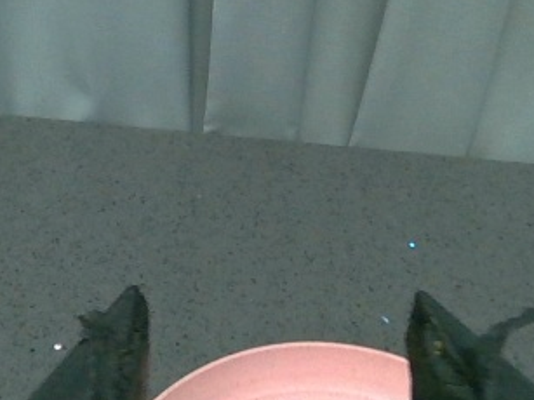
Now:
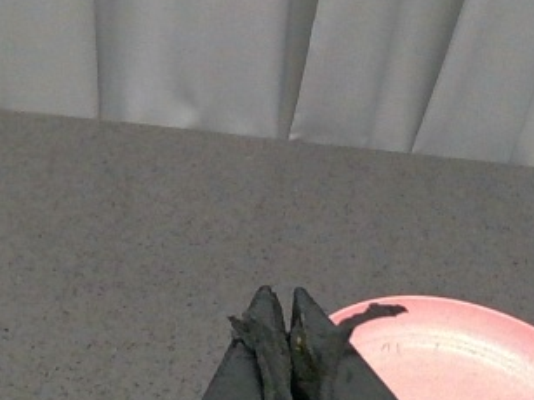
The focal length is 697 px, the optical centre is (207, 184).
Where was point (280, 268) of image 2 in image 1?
[159, 298]
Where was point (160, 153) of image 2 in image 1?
[44, 153]
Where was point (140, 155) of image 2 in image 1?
[18, 156]
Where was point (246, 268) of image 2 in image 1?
[114, 300]
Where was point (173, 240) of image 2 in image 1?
[31, 264]
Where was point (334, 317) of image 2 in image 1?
[197, 374]
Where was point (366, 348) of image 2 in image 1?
out of view
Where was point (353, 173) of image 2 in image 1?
[274, 173]
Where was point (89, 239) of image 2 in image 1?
out of view
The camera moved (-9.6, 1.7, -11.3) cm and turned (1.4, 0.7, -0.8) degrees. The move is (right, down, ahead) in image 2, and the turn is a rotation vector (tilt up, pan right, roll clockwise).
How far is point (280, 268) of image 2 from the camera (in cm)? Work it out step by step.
Same point in image 1: (159, 298)
Lens distortion: small
Corrected for the turn = (159, 298) rotated by (-1.4, -0.7, 0.8) degrees = (148, 315)
Disparity in x = 148 − 280 = -132 px
Pixels from centre = 148 − 207 = -59 px
Depth = (focal length × move right − pixels from centre × move ahead) / disparity = (697 × (-9.6) − (-59) × (-11.3)) / (-132) = (-6691.2 − 666.7) / (-132) = -7357.9 / (-132) = 55.7 cm
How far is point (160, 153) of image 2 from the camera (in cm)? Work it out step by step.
Same point in image 1: (44, 153)
Lens distortion: small
Corrected for the turn = (44, 153) rotated by (-1.4, -0.7, 0.8) degrees = (35, 168)
Disparity in x = 35 − 160 = -125 px
Pixels from centre = 35 − 207 = -172 px
Depth = (focal length × move right − pixels from centre × move ahead) / disparity = (697 × (-9.6) − (-172) × (-11.3)) / (-125) = (-6691.2 − 1943.6) / (-125) = -8634.8 / (-125) = 69.1 cm
